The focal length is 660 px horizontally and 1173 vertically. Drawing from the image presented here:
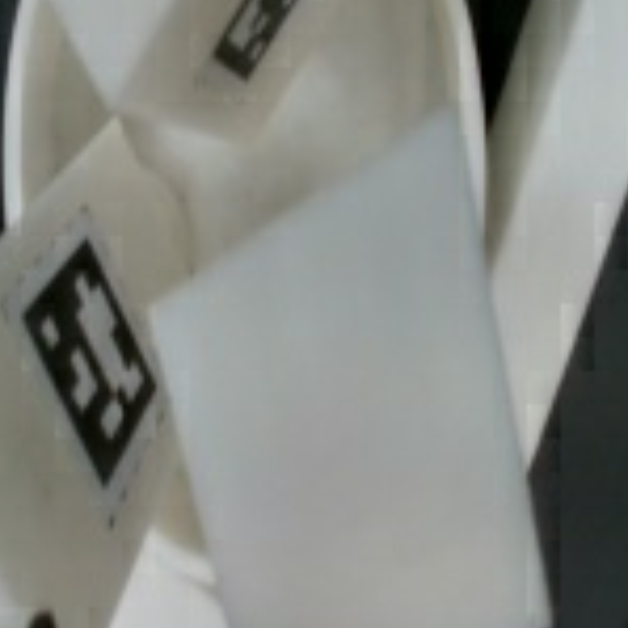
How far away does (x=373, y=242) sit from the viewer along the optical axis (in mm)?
68

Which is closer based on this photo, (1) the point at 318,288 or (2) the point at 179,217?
(1) the point at 318,288

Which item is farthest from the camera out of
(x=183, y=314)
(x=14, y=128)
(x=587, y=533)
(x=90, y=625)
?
(x=587, y=533)

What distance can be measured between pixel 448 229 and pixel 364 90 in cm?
9.1

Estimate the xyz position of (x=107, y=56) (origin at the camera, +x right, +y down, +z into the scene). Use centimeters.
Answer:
(-2.2, -1.6, 7.2)

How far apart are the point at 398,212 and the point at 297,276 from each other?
0.011m

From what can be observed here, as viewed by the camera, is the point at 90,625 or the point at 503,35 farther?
the point at 503,35

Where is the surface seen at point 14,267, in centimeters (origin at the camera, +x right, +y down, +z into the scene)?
(-4.7, -0.4, 10.3)

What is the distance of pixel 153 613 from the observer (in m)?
0.154

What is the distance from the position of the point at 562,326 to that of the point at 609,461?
0.051m

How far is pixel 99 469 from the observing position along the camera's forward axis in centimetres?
10.6

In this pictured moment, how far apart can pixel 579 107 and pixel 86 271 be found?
0.328ft

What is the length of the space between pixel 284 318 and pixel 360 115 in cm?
9.3

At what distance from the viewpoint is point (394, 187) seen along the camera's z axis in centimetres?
6.8

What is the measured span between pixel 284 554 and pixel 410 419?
0.016 meters

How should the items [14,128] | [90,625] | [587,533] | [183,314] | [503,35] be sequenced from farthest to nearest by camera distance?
[587,533] > [503,35] > [14,128] > [90,625] > [183,314]

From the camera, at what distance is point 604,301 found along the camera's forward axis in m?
0.178

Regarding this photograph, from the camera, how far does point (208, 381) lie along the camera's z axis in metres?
0.070

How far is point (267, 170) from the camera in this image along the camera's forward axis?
15.8 centimetres

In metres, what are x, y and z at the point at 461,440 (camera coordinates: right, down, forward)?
(0.016, 0.008, 0.072)

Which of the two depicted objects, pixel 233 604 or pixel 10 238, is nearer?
pixel 233 604

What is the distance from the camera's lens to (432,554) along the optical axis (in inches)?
2.91

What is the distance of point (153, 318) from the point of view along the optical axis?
0.226ft
